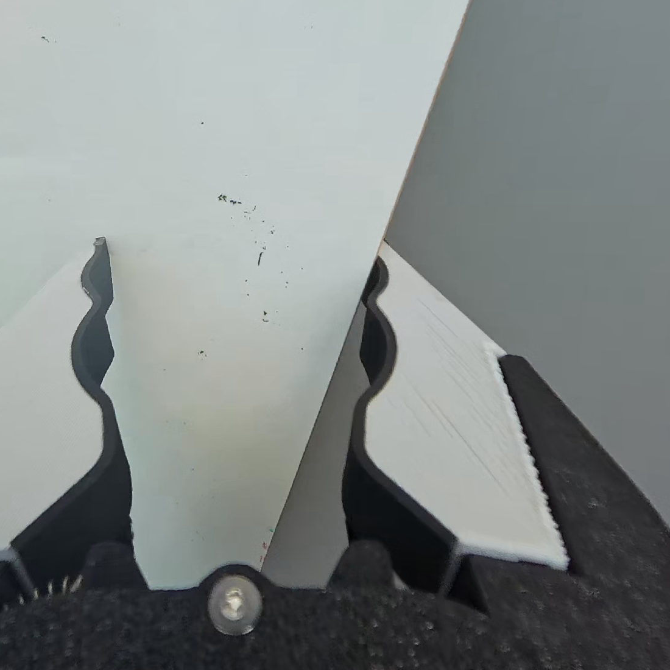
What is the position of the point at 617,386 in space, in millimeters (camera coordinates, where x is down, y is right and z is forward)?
(16, 94, 195)

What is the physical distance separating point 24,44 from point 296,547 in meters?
0.23

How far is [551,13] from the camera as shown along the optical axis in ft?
0.48

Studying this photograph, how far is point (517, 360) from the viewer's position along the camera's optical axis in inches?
3.92

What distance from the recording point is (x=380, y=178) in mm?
122

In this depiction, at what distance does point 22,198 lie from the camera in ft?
0.51

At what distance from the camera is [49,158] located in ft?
0.48

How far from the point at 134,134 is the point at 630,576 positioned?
0.468ft

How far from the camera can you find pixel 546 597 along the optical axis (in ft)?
0.21

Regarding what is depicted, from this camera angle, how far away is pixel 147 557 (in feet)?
0.73

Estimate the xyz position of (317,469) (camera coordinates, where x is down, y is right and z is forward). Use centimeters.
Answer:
(5.7, -1.1, 22.2)

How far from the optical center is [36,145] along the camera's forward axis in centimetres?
14.6

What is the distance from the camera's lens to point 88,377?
0.266 ft

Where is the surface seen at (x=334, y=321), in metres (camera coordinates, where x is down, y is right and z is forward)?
(-0.005, -0.002, 0.142)
